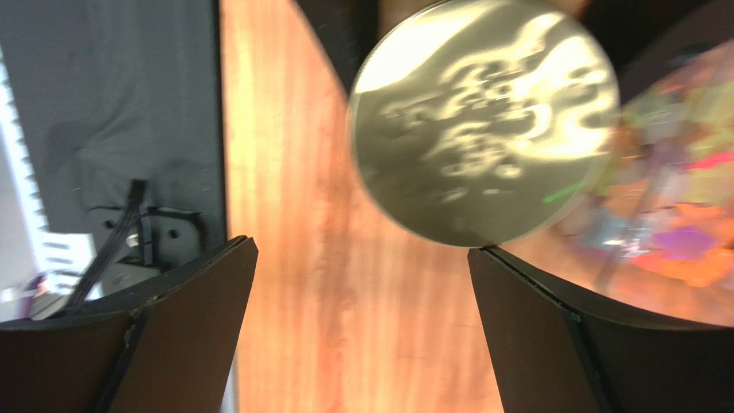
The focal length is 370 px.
Gripper needs to go left or right to reach the round gold lid? Right.
